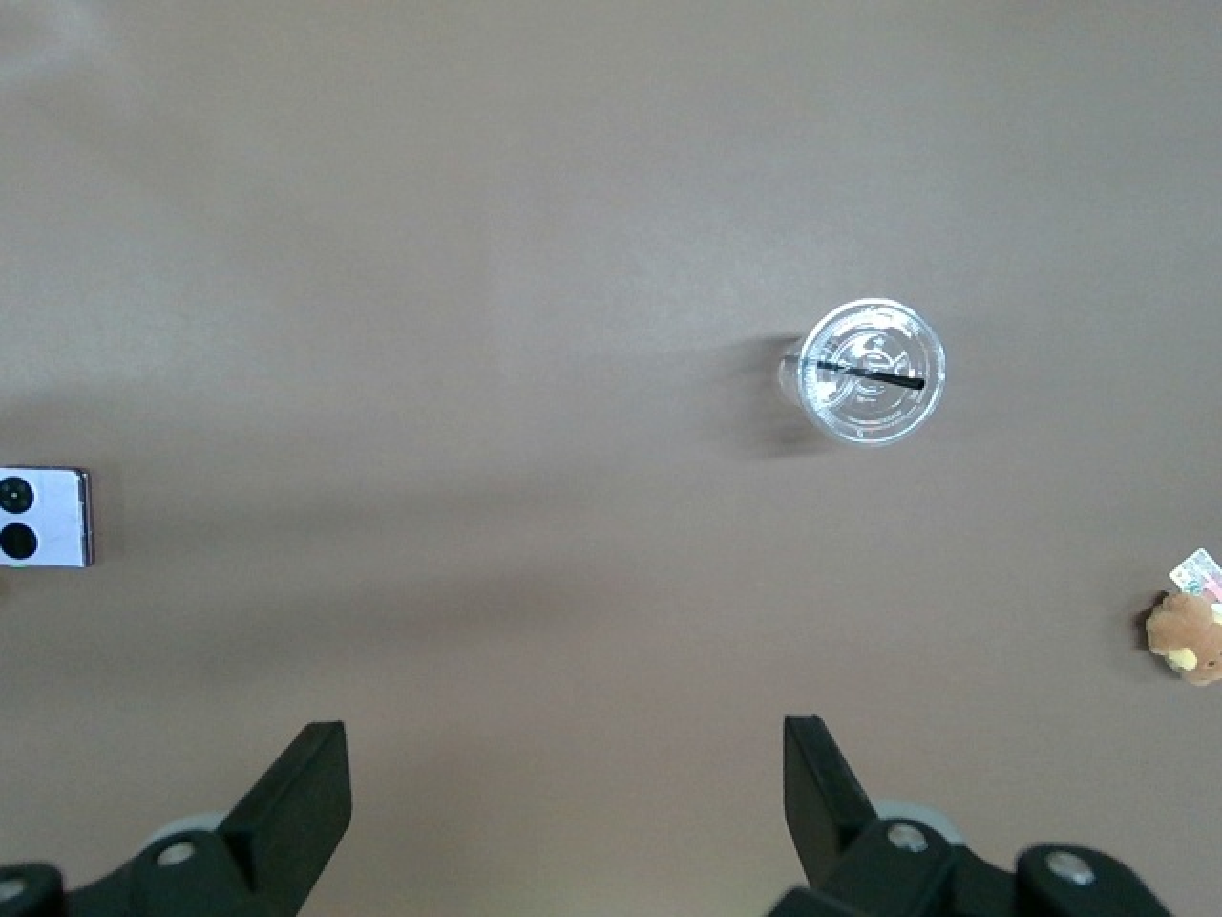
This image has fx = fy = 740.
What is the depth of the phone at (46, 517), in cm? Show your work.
Real size ≈ 8.5 cm
Edges: (46, 467), (46, 566)
Apparent size = 566 − 467 = 99 px
Depth = focal length × real size / apparent size = 740 × 8.5 / 99 = 63.5 cm
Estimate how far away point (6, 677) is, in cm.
65.2
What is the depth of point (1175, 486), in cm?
63.7
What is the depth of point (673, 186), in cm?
60.7
